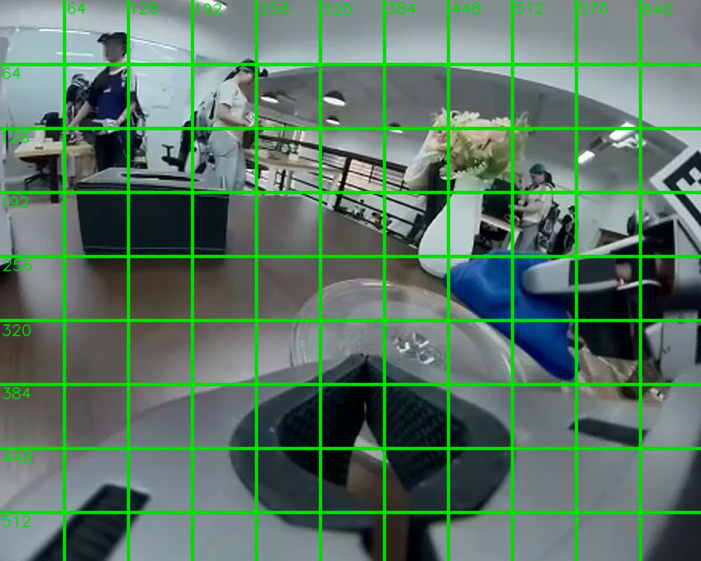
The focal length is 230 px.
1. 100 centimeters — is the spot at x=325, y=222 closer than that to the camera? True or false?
True.
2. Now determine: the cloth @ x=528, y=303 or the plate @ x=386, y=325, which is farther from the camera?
The plate.
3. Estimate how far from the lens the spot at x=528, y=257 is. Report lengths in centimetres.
Roughly 17.8 centimeters.
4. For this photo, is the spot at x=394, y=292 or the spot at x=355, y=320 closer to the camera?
The spot at x=355, y=320.
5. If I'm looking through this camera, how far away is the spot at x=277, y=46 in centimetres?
Roughly 275.1 centimeters.
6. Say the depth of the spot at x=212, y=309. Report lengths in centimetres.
Roughly 22.9 centimeters.
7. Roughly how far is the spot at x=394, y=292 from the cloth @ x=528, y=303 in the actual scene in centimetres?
Roughly 18.7 centimeters.
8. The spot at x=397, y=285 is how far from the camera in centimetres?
Roughly 35.5 centimeters.
